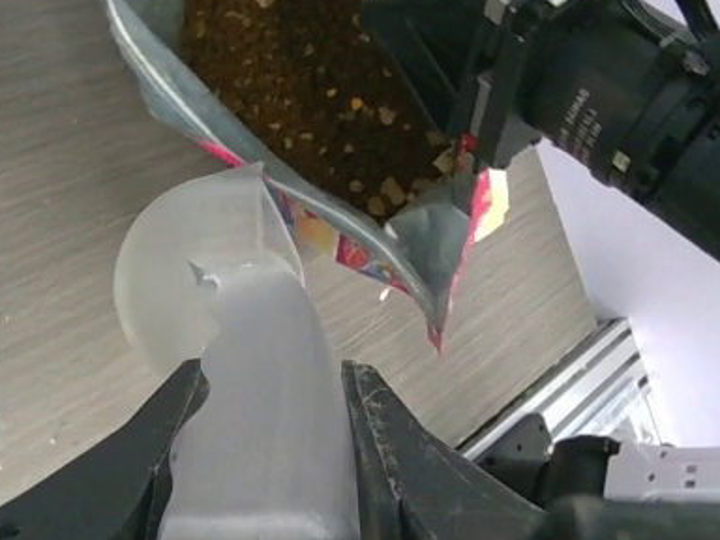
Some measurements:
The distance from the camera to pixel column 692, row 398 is 92.6 centimetres.
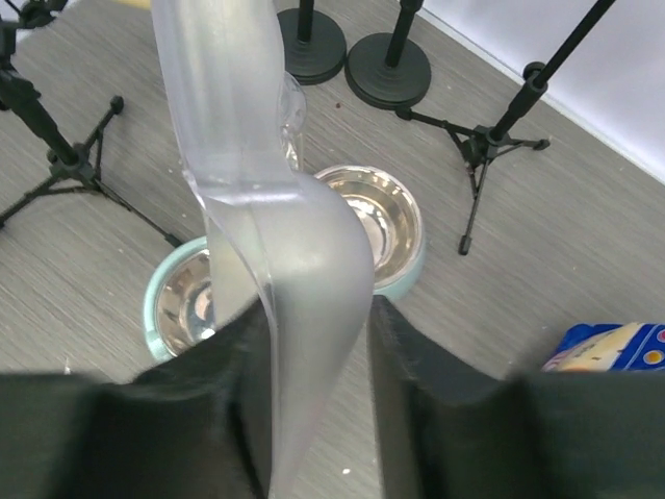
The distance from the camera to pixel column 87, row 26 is 54.9 centimetres.
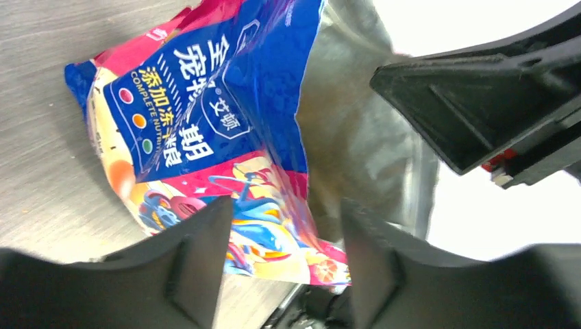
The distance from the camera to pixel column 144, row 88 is 20.5 centimetres.
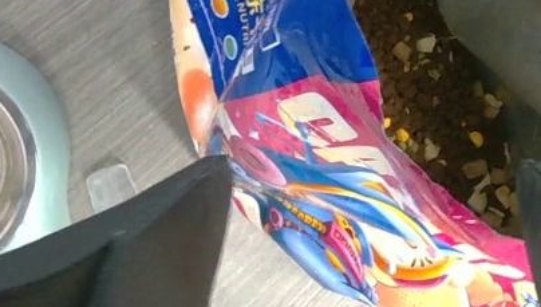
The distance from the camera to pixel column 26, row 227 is 36.9 centimetres.
